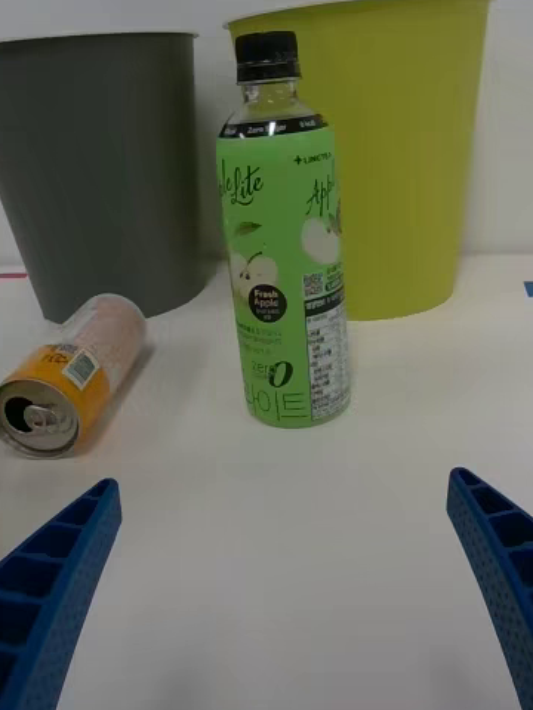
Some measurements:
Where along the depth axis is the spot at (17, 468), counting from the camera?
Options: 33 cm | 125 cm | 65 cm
33 cm
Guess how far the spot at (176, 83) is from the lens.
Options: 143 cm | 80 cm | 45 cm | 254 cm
45 cm
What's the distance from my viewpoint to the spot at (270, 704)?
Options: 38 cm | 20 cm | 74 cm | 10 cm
20 cm
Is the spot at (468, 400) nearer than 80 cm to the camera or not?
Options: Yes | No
Yes
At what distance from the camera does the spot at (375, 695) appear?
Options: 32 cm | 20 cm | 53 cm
20 cm
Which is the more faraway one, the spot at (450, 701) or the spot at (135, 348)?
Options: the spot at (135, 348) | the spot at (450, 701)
the spot at (135, 348)
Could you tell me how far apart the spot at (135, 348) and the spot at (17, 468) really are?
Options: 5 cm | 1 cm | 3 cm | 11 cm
11 cm
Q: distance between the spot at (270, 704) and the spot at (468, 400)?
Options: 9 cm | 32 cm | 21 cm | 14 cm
21 cm
